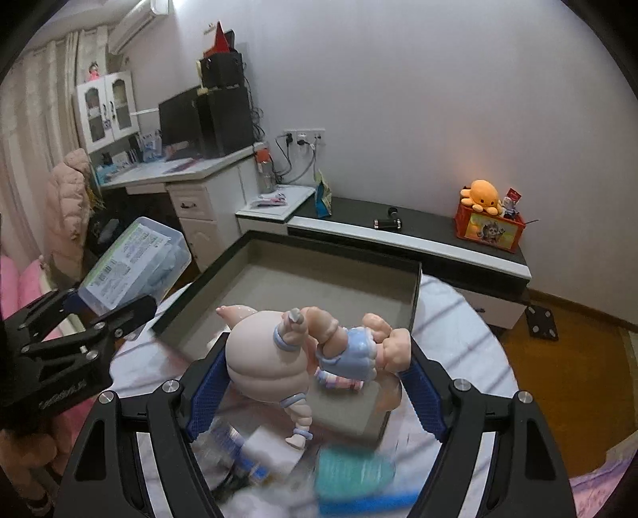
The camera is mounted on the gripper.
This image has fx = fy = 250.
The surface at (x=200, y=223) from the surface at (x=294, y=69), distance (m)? Around 0.956 m
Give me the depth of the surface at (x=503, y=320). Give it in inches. Around 36.4 in
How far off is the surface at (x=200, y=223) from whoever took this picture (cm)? Around 114.9 cm
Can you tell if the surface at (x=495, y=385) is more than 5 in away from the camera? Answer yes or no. Yes
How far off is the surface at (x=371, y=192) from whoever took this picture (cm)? Around 125.0 cm
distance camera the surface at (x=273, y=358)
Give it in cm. Around 8.1 cm
